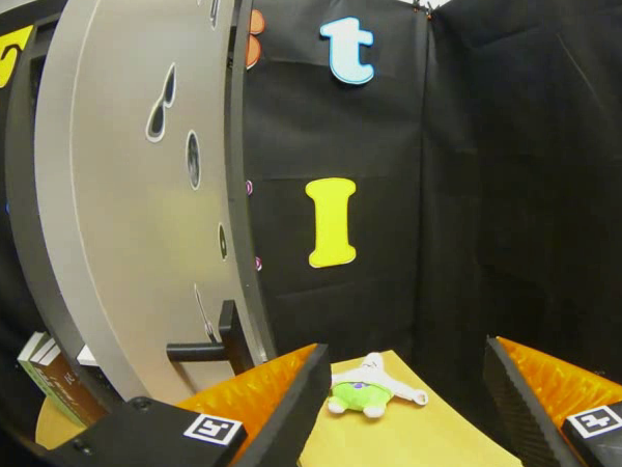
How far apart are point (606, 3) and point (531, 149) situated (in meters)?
0.518

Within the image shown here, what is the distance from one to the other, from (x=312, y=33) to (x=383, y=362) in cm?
124.0

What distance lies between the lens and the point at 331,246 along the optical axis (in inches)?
45.75

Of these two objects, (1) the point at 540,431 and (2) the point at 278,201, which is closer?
(1) the point at 540,431

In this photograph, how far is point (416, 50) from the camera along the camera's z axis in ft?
3.475

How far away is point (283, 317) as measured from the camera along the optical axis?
1.180m

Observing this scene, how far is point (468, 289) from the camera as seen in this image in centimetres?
112.4

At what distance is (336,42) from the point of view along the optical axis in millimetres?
981

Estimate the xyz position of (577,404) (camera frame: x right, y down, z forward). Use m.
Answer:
(0.077, 0.067, 0.070)

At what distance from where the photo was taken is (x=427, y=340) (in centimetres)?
143.7

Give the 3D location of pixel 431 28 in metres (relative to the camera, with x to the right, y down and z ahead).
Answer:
(0.429, -0.943, 1.064)

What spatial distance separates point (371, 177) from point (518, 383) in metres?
1.089

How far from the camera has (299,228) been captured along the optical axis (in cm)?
111.6

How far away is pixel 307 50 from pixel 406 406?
121.7 cm

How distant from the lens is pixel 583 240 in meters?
0.612

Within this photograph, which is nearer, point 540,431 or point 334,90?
point 540,431

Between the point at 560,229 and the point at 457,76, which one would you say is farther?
the point at 457,76
